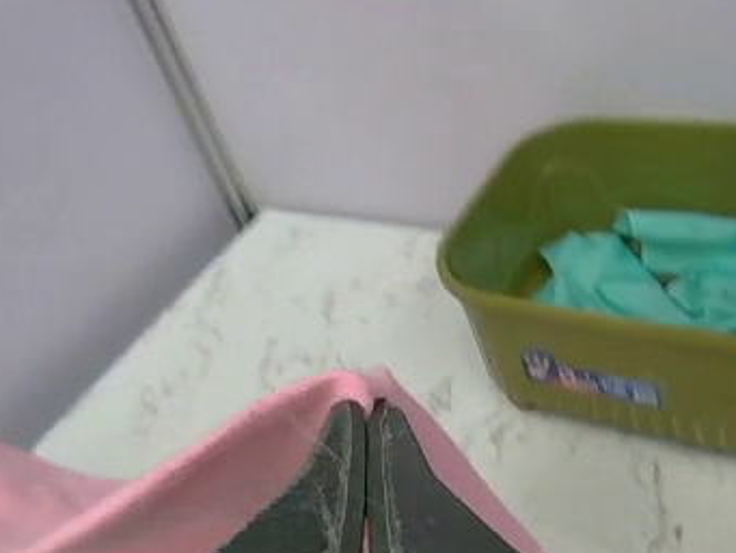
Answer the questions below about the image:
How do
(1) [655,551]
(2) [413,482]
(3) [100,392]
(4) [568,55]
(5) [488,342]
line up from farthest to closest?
(3) [100,392] > (4) [568,55] > (5) [488,342] > (1) [655,551] > (2) [413,482]

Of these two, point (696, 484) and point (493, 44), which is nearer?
point (696, 484)

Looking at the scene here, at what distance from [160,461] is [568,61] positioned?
0.584 m

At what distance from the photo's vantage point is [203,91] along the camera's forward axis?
3.756ft

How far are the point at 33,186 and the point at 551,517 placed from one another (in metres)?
0.688

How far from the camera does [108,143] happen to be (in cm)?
106.9

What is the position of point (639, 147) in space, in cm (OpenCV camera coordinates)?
(26.8, -12.6, 83.2)

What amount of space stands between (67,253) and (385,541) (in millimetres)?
1022

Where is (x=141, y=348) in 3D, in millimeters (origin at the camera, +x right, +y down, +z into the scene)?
(-284, 91, 1058)

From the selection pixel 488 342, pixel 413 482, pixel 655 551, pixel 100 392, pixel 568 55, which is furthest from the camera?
pixel 100 392

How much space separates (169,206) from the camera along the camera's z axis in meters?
1.161

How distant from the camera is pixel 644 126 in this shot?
81.7cm

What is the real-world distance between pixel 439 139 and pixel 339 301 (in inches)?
8.78

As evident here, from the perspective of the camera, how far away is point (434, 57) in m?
0.904

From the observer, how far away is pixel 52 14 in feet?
3.221

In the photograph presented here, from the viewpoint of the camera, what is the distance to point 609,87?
816mm

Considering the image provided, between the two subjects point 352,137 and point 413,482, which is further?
point 352,137

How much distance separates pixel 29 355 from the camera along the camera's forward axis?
3.331ft

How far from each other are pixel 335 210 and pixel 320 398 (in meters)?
1.016

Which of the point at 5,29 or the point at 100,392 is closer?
the point at 5,29

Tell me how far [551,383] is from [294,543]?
0.668 m

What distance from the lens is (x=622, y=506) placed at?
68.9 centimetres

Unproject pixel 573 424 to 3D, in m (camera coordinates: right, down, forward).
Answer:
(0.189, 0.137, 0.770)
